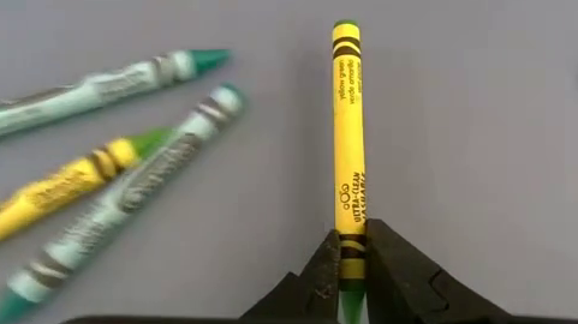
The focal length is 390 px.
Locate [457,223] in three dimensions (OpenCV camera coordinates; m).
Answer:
(0.053, 0.019, 0.120)

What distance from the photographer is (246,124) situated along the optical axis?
123mm

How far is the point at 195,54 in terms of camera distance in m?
0.12

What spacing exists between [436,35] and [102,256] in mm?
131

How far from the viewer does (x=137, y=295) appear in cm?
10.5

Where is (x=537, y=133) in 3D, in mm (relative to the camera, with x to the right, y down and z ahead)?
(87, -10, 132)

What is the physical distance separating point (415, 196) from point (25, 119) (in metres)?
0.12

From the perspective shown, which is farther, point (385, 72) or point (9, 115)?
point (385, 72)

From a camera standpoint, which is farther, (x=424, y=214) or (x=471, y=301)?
(x=424, y=214)

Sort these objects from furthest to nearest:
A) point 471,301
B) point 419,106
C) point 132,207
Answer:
point 419,106, point 132,207, point 471,301

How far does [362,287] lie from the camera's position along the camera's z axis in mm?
88

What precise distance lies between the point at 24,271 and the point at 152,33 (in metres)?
0.08

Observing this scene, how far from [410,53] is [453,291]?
0.312 ft

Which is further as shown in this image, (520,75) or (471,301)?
(520,75)

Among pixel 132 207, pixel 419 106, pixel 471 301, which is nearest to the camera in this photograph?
pixel 471 301

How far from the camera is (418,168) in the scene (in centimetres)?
12.4

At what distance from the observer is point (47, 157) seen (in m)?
0.11

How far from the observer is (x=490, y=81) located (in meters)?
0.14

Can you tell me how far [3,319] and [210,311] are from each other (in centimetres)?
5.2

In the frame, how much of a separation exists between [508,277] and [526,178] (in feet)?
0.11

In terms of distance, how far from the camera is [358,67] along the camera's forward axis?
0.12m

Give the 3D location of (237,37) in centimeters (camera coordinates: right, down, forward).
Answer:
(-1.7, -4.2, 13.2)

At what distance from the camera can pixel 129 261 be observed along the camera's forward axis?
10.7 cm
